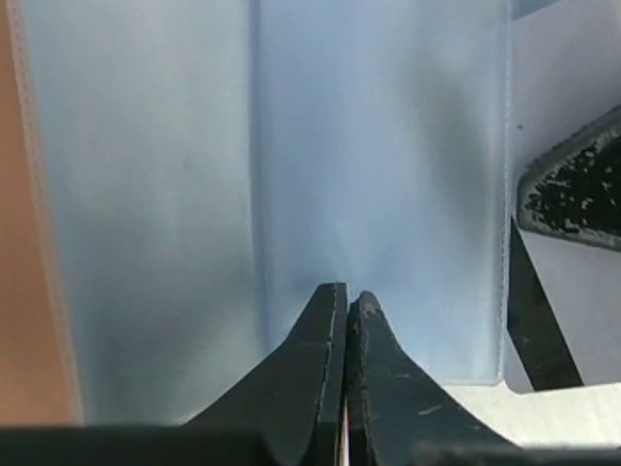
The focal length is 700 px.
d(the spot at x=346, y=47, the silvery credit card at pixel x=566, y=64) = 4.5 cm
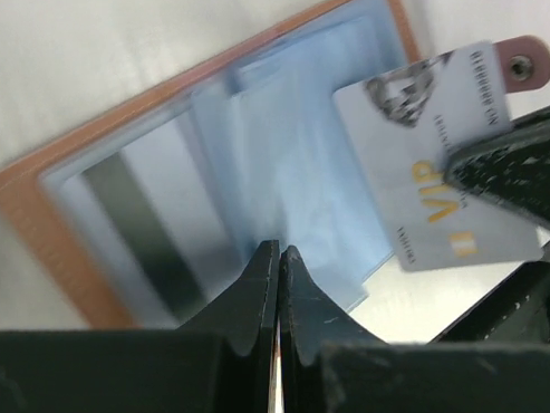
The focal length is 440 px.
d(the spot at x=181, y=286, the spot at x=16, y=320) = 4.5 cm
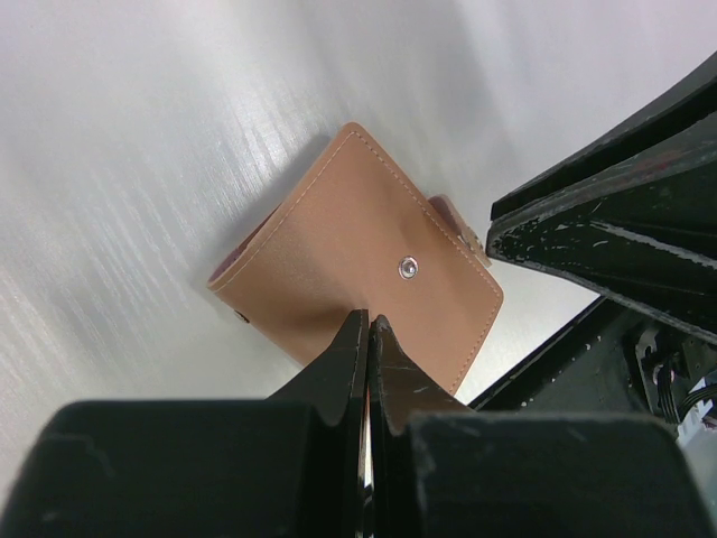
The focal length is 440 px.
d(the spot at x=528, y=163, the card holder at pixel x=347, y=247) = 11.9 cm
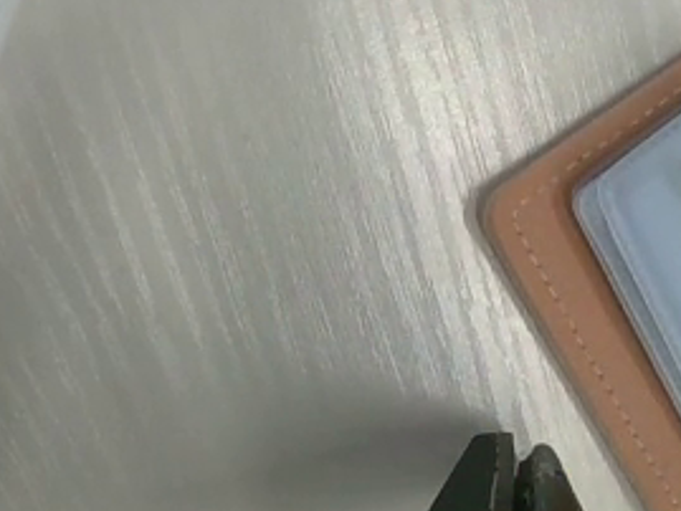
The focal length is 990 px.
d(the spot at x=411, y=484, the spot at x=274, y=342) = 3.0 cm
